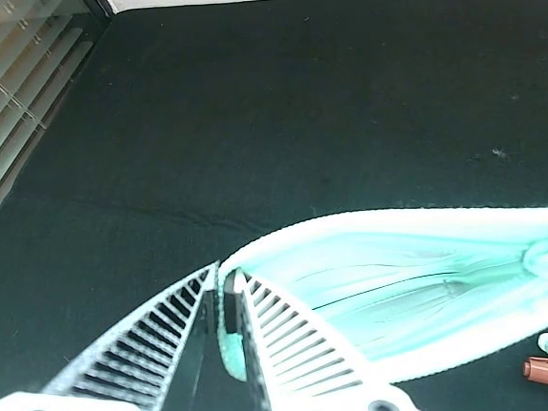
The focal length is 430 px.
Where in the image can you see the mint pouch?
(416, 286)

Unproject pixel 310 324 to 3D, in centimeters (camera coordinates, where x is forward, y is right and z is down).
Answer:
(10.3, 0.9, 2.8)

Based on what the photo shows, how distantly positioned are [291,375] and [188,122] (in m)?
0.39

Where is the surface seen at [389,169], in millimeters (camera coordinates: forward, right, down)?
(360, 94, -30)

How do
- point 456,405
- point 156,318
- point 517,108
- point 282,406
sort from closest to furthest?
point 282,406 → point 156,318 → point 456,405 → point 517,108

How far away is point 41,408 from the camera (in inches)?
2.78

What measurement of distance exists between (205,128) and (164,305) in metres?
0.34

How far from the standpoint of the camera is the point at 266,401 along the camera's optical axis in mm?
82

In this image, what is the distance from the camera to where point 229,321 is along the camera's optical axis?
127 millimetres

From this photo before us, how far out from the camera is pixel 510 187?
33.6cm

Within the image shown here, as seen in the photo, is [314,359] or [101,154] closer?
[314,359]

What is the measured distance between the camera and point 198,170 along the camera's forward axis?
1.356 feet

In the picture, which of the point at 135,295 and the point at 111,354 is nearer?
the point at 111,354

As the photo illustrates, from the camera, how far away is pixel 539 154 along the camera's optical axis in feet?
1.11

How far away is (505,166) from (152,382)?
331 millimetres

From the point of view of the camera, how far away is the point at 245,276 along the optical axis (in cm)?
13.1

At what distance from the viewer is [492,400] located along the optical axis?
0.837ft

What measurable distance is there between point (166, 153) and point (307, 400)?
0.38 m
